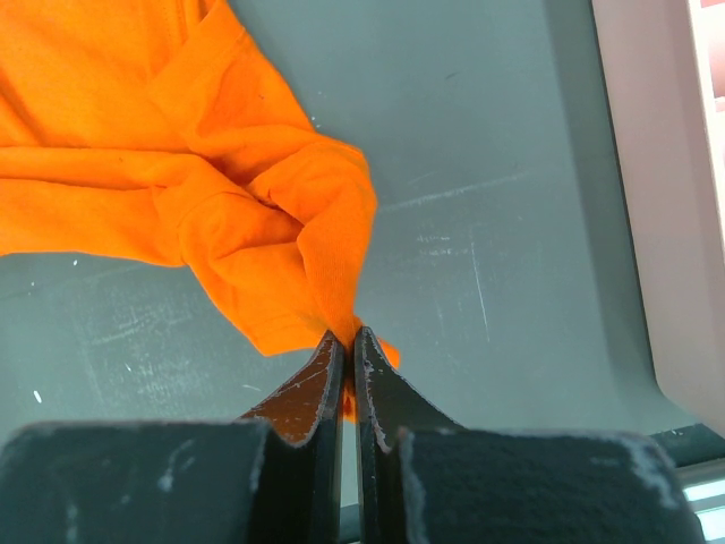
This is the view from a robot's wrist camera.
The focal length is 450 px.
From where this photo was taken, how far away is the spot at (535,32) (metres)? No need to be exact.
0.25 m
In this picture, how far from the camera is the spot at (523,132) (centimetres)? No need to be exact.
26 cm
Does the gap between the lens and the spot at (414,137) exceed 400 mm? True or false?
False
